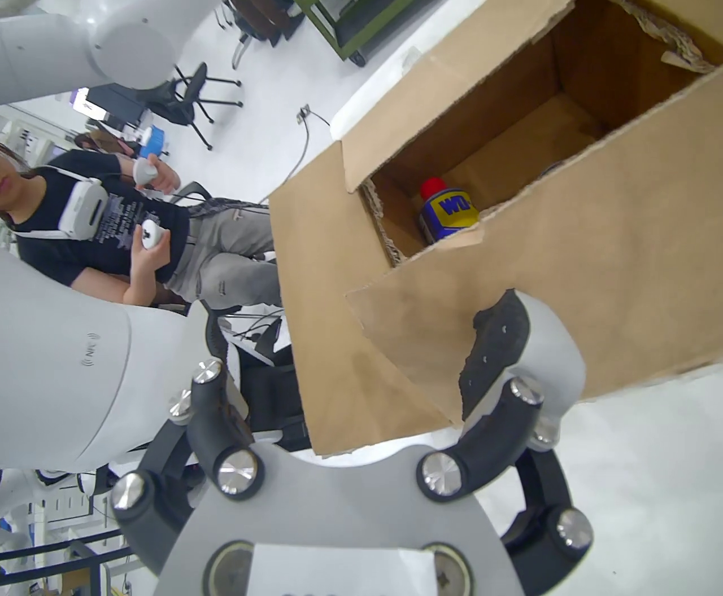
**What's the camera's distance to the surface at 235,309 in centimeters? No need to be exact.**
93 cm.

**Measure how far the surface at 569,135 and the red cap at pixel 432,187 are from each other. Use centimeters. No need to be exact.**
16 cm.

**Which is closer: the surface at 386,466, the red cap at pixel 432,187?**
The surface at 386,466.

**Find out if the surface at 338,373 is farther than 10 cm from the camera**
Yes.

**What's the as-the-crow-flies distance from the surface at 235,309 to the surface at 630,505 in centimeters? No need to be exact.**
99 cm.

